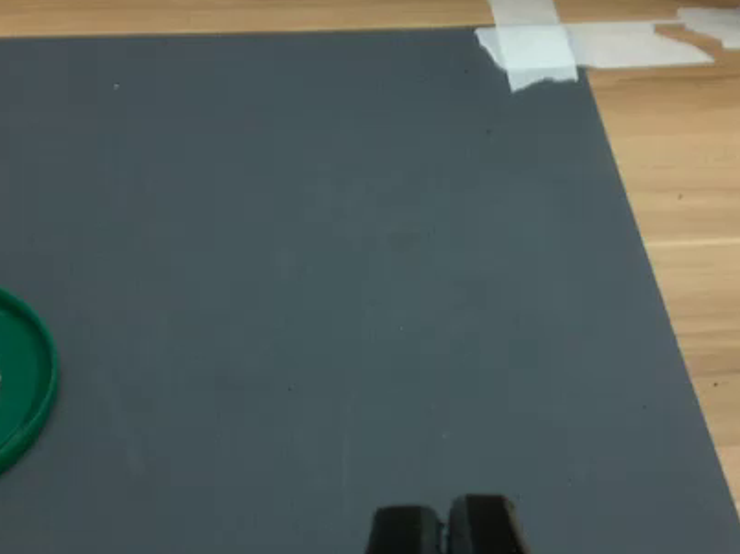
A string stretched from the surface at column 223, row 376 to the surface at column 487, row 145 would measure 15.1 cm.
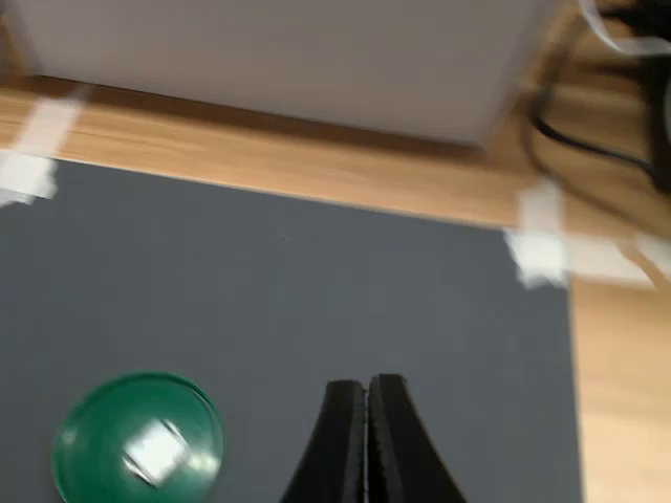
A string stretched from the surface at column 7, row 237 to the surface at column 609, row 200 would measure 42.2 cm.
